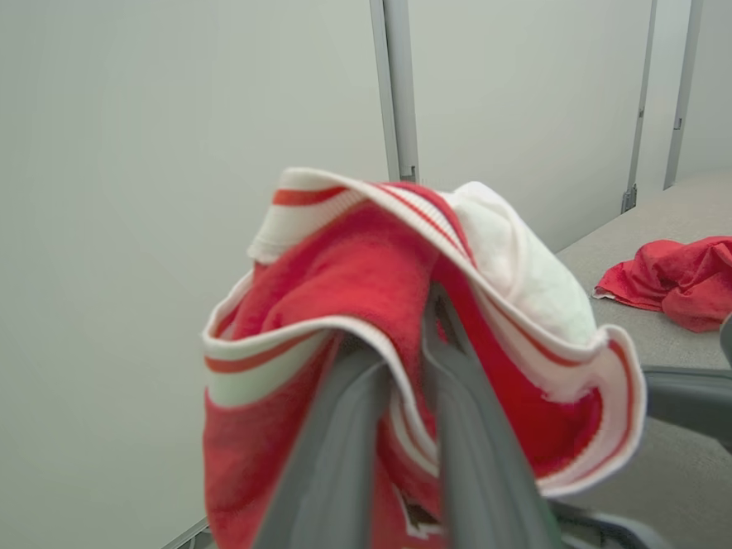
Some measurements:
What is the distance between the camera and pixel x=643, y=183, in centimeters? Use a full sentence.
From the lens, pixel x=643, y=183 is about 146.2 cm away.
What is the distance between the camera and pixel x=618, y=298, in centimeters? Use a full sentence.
From the lens, pixel x=618, y=298 is about 49.0 cm away.
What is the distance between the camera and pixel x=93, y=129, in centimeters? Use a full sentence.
From the lens, pixel x=93, y=129 is about 44.7 cm away.
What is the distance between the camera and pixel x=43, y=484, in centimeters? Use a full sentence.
From the lens, pixel x=43, y=484 is about 50.8 cm away.
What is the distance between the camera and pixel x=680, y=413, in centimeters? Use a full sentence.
From the lens, pixel x=680, y=413 is about 11.0 cm away.
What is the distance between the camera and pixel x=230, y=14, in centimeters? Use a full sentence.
From the lens, pixel x=230, y=14 is about 49.2 cm away.
